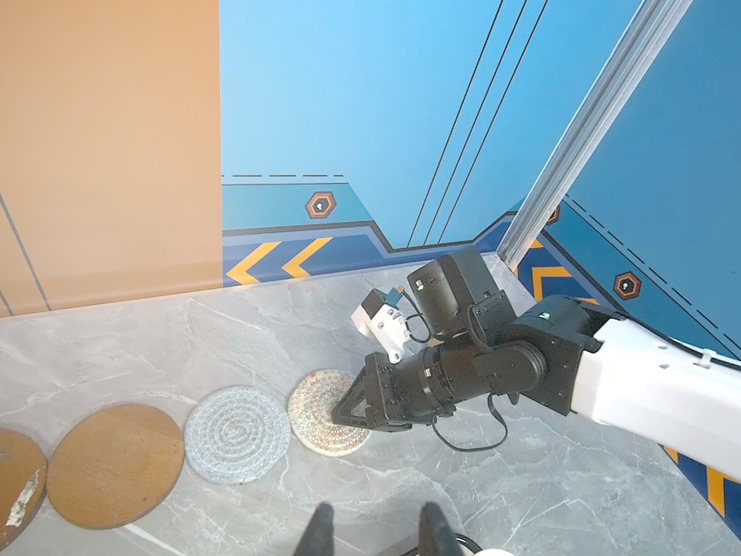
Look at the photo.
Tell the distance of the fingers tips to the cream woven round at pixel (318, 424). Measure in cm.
about 36.8 cm
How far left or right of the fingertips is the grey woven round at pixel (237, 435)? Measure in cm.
14.7 cm left
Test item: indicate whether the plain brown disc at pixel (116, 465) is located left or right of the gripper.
left
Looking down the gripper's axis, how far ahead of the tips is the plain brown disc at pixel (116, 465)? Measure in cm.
about 20.2 cm
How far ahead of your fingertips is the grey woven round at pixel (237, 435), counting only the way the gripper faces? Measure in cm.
about 25.2 cm
